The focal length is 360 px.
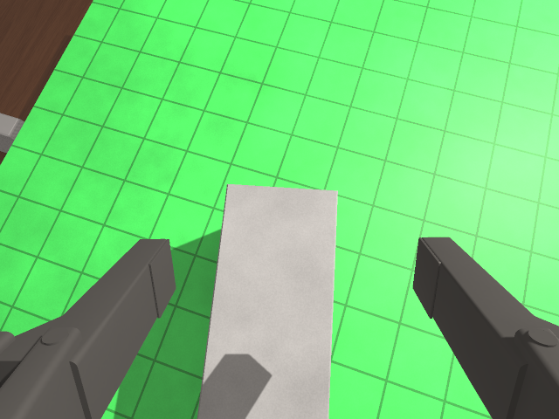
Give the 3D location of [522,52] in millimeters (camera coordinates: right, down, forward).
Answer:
(207, -133, 310)

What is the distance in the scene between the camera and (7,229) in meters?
0.289

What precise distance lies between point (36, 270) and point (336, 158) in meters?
0.248

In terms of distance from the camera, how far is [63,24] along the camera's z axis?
1.403 m

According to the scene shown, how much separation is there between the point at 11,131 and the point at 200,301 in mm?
1018

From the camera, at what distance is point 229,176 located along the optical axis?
0.957 ft

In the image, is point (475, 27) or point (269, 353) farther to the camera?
point (475, 27)

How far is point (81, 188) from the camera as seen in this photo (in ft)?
0.968

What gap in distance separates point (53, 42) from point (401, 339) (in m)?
1.638

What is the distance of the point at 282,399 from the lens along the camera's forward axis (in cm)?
17.4

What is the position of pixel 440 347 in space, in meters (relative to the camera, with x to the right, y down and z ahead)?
(0.111, 0.095, 0.250)

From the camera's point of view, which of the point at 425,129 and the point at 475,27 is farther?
the point at 475,27

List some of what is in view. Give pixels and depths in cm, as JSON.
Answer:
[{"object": "box", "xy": [272, 305], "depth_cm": 18.6}]

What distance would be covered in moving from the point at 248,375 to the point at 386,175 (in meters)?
0.182

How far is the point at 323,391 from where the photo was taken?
17.4 centimetres

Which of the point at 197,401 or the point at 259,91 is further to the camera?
the point at 259,91

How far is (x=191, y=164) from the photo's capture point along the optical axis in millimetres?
296

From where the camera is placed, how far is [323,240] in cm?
19.4
